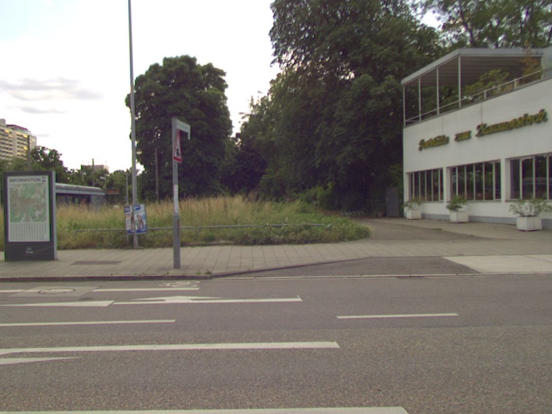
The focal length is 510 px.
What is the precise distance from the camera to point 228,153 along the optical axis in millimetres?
65499

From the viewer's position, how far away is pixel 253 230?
16029mm

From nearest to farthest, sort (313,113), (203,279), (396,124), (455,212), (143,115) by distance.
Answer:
(203,279), (455,212), (396,124), (313,113), (143,115)

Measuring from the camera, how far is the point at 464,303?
7.44 metres

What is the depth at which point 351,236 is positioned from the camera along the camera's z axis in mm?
16445

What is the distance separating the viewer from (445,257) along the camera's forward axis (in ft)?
43.8

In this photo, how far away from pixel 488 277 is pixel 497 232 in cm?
882

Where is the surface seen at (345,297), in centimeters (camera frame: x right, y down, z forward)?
(103, 134, 799)

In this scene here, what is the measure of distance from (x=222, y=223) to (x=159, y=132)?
1785 inches

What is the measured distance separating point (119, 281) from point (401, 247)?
838 cm

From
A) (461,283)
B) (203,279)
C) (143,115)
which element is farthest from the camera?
(143,115)

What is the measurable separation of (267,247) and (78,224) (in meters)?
9.56

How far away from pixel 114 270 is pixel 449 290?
7118mm

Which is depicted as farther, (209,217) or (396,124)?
(396,124)

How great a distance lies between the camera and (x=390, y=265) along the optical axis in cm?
1215

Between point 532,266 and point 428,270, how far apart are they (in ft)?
7.22

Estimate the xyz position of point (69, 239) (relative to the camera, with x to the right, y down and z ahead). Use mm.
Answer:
(-6816, 1037, 16154)

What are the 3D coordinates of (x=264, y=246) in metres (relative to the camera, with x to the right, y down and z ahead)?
(-0.37, 1.16, 15.67)

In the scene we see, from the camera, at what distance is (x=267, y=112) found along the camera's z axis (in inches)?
2172

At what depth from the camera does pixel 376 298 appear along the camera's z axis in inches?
314

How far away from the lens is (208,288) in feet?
30.9

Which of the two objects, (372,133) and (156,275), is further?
(372,133)
